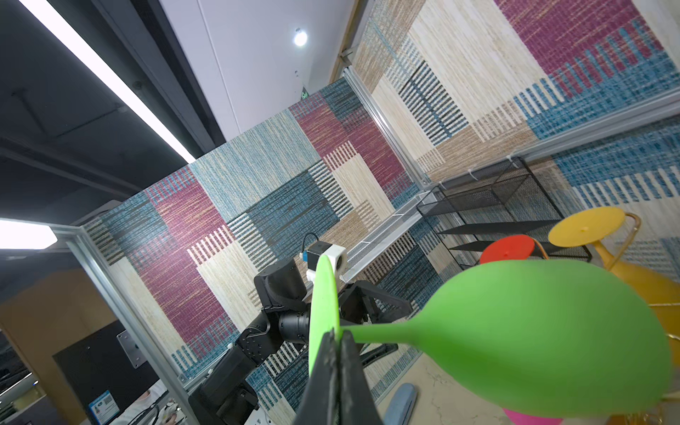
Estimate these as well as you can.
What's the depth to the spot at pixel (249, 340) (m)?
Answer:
0.378 meters
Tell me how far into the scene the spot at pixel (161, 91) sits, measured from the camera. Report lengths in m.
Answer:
2.479 meters
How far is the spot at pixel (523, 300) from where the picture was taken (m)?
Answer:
0.121 meters
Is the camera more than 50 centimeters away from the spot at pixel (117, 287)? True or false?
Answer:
True
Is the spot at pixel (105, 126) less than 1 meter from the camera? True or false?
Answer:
False
